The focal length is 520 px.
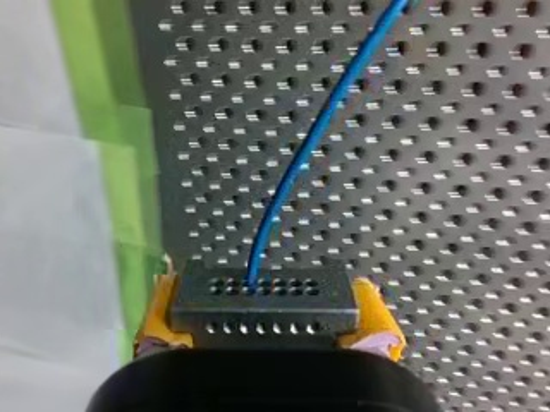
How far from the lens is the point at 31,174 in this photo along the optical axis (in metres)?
0.38

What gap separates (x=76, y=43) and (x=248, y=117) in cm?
11.5

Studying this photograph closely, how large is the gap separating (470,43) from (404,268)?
143mm

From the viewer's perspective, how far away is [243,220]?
1.157 feet

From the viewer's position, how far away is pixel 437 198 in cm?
31.4

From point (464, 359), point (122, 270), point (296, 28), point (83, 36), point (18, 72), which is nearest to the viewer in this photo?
point (296, 28)

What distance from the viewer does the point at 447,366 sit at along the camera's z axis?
1.220 ft

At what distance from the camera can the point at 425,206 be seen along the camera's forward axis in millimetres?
319

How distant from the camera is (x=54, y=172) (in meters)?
0.37

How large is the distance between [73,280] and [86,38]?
0.669ft

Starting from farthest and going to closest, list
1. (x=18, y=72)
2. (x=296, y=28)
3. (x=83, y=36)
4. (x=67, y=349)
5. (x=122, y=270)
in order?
(x=67, y=349)
(x=122, y=270)
(x=18, y=72)
(x=83, y=36)
(x=296, y=28)

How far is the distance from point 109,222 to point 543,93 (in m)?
0.29

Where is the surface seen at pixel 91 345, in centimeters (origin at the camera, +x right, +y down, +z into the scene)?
(-16.4, 12.6, 45.6)

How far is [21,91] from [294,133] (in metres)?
0.19

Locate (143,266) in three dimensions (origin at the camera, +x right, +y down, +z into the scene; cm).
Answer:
(-10.1, 4.7, 39.2)

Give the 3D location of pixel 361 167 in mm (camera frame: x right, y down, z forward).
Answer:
(52, -23, 316)

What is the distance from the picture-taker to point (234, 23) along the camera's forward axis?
0.957 feet

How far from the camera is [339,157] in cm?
31.6

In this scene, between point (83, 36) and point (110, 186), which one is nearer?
point (83, 36)

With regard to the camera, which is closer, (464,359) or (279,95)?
(279,95)

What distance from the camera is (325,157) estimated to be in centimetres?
31.7

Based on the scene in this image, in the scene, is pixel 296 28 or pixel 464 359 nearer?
pixel 296 28

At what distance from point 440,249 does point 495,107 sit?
9.3 centimetres
